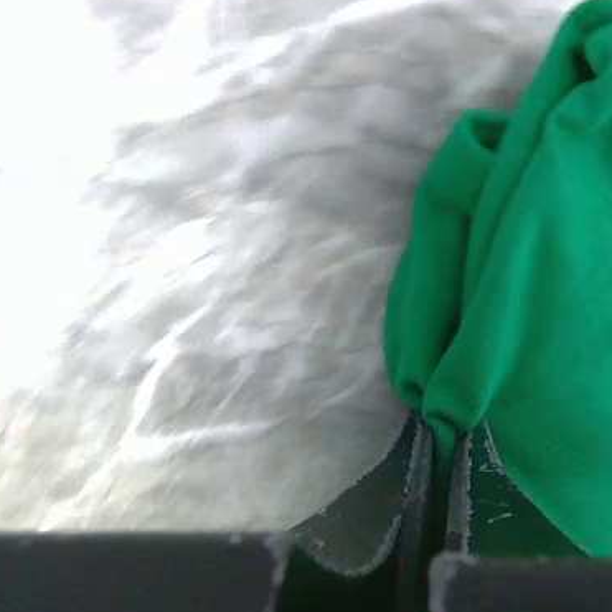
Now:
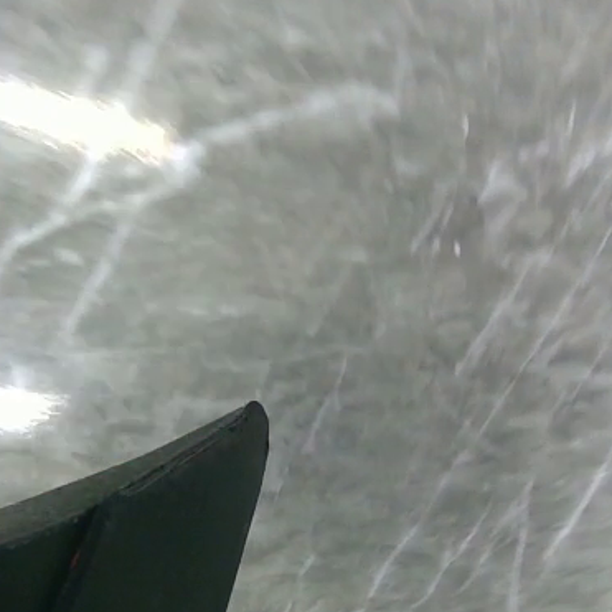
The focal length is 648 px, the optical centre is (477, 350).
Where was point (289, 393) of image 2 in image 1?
out of view
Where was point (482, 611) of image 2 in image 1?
out of view
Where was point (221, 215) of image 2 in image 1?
out of view
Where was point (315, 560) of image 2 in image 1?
out of view
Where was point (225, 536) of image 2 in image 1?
on the gripper
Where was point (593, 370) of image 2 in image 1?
out of view
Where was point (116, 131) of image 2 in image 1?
out of view
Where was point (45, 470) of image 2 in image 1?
out of view
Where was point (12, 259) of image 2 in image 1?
out of view
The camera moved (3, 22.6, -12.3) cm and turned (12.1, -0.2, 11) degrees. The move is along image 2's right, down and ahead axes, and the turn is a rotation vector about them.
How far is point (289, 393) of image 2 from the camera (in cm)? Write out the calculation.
Match in image 1: out of view, so can't triangulate
Depth ≈ 28.2 cm
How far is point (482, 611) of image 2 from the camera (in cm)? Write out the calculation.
Match in image 1: out of view, so can't triangulate
Depth ≈ 34.1 cm
